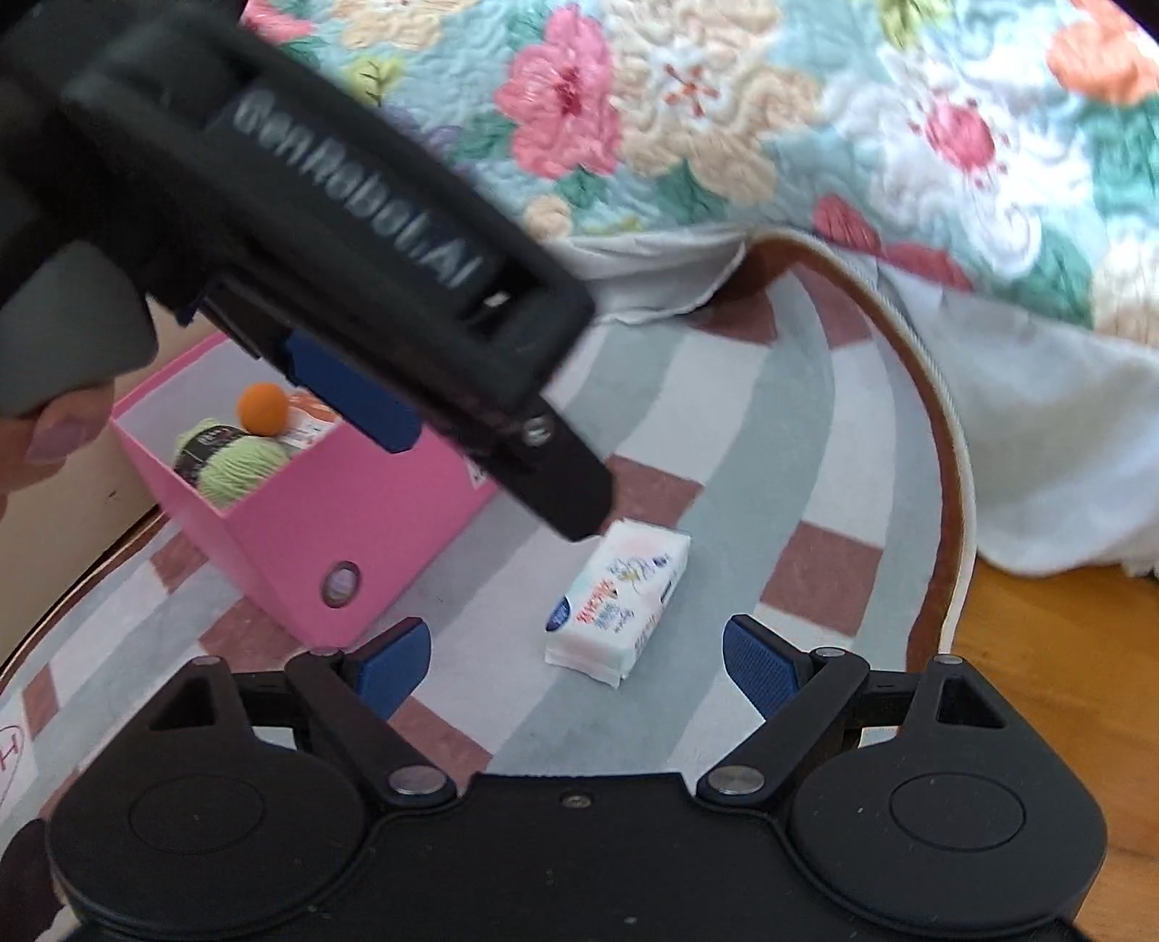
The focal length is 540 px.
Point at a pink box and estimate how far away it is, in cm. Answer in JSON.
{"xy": [352, 511], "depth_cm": 24.5}
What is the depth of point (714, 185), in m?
0.296
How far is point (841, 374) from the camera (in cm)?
32.7
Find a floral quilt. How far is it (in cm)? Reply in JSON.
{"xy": [617, 112], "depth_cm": 30.0}
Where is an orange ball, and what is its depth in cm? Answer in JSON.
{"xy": [263, 406], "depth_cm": 33.3}
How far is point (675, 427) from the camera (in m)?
0.379
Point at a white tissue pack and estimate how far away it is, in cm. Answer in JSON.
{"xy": [601, 626], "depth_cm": 24.1}
